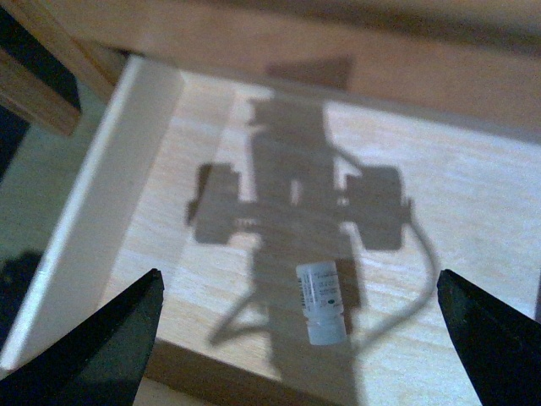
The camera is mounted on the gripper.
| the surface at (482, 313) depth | 0.081 meters |
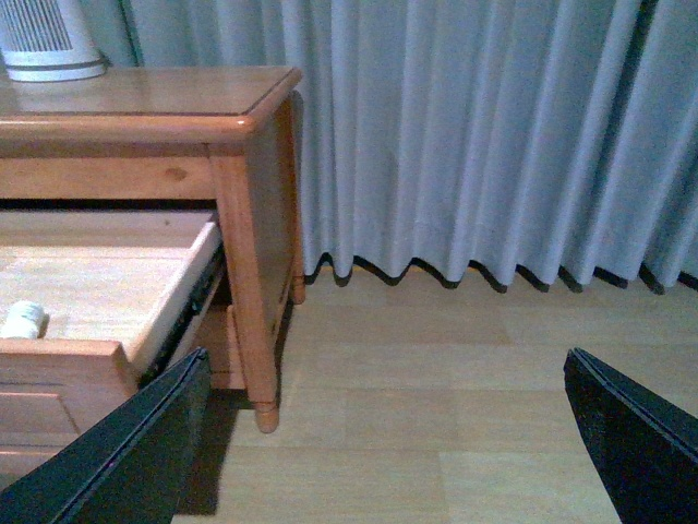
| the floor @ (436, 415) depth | 0.741 meters |
